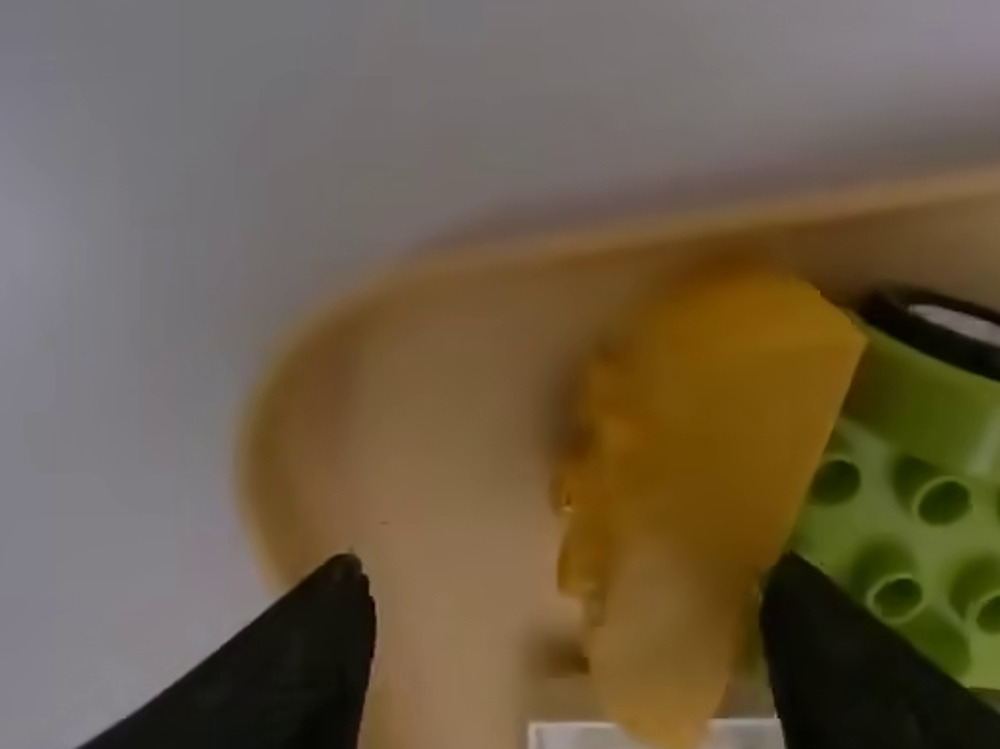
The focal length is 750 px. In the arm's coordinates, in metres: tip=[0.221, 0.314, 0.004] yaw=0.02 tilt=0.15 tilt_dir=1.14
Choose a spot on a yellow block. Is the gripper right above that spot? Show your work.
Yellow block: pixel (708, 472)
Spot straight below the gripper: (558, 531)
Error right in the picture ~ 0.017 m
Error up in the picture ~ 0.017 m
Picture right, in the arm's axes = (cos(yaw), sin(yaw)) = (cos(0.02), sin(0.02)) = (1.000, 0.020)
Picture up, in the arm's axes = (-sin(yaw), cos(yaw)) = (-0.020, 1.000)
Move = error right * picture right + error up * picture up = 0.017 * (1.000, 0.020) + 0.017 * (-0.020, 1.000) = (0.017, 0.017) m
Target = tip + move = (0.221, 0.314) + (0.017, 0.017) = (0.238, 0.331) m
Length of the move = sqrt(0.017**2 + 0.017**2) = 0.024 m
Lined up (within 0.02 m)? 0.024 >= 0.02, so no
